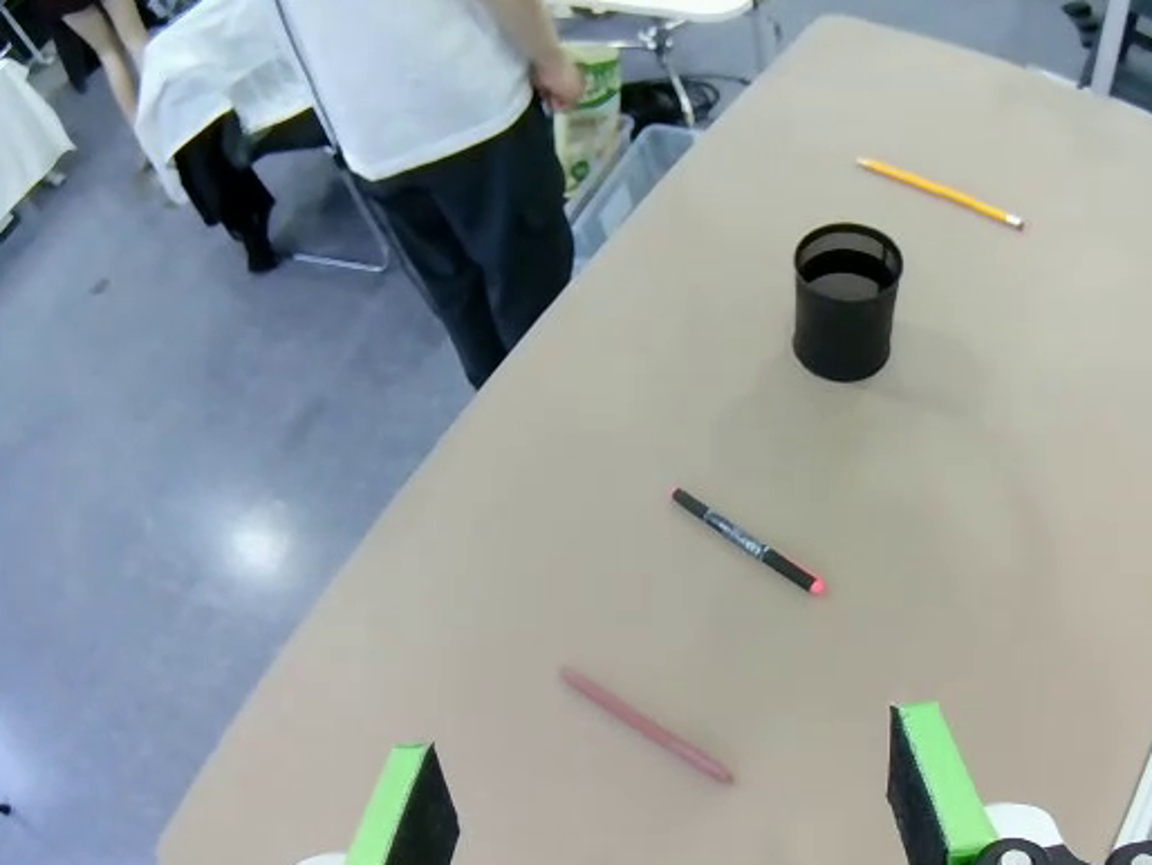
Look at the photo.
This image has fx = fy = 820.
Input: Tell me how wide the pen holder is.
Output: 7.4 cm
Input: What depth does the camera see the yellow pencil at?
Output: 75.5 cm
Input: How far does the camera sit from the reddish-brown pen near (615, 704)?
Output: 54.9 cm
